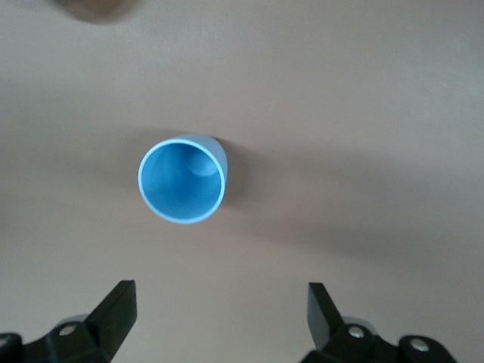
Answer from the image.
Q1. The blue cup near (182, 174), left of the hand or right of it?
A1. Looks like left.

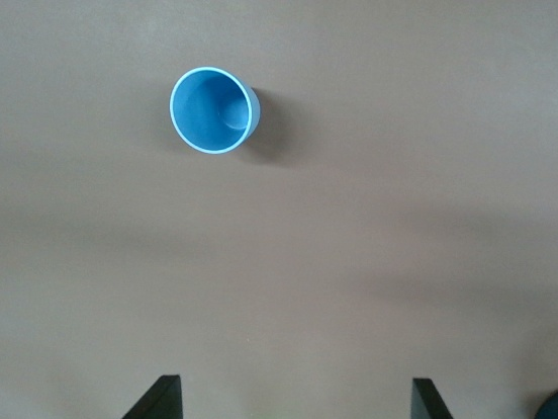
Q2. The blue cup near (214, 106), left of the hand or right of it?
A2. Looks like left.

